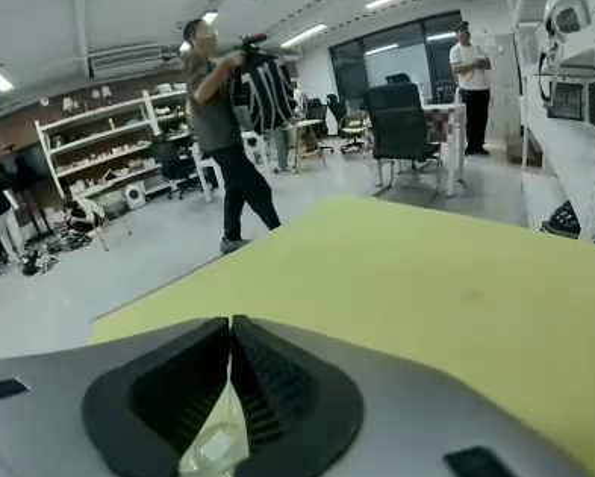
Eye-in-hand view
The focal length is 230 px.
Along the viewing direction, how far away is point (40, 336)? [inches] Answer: 36.4 in
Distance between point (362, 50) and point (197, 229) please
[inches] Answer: 213.5 in
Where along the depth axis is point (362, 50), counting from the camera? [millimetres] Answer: 4374 mm
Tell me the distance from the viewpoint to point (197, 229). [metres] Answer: 2.174 m
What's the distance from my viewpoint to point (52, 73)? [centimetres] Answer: 164.8 cm
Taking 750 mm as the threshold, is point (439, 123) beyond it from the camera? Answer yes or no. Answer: yes
